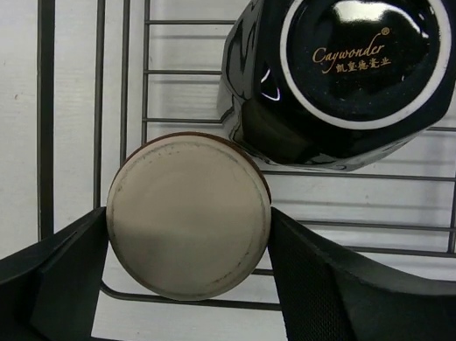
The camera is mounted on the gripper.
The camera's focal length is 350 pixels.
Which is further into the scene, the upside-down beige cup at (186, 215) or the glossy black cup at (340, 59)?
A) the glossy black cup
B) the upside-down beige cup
B
